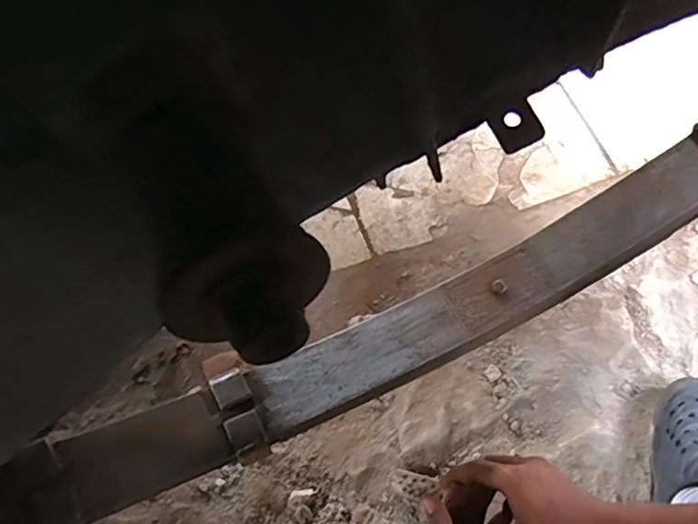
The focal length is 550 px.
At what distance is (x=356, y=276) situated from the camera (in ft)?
2.69

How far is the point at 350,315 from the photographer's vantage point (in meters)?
0.79

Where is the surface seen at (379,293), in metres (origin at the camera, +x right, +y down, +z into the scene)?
(0.047, 0.047, 0.801)

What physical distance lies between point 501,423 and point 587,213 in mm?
301

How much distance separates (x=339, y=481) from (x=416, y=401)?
137 mm

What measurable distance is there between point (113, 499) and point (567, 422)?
514mm

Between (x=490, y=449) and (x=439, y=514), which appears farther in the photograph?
(x=490, y=449)

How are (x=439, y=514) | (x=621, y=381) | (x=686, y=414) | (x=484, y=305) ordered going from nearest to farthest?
(x=439, y=514) < (x=484, y=305) < (x=686, y=414) < (x=621, y=381)

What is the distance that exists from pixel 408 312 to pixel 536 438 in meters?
0.30

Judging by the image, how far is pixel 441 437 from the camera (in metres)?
0.67

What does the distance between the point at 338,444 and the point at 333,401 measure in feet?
0.81

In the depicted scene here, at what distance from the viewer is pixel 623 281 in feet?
2.37

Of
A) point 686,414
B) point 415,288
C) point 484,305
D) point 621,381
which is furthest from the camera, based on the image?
point 415,288

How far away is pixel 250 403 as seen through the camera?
1.553 feet

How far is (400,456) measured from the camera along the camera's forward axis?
0.67 m

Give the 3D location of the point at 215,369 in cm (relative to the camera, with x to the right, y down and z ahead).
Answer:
(-16.8, 14.5, 76.5)

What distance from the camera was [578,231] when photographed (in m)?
0.52

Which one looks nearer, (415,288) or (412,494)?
(412,494)

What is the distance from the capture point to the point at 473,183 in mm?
859

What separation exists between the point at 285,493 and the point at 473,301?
35.6 cm

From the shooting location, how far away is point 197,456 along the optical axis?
1.474 ft

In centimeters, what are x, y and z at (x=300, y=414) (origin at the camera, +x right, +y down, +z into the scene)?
(-3.9, 12.9, 46.7)

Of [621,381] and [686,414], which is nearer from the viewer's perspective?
[686,414]
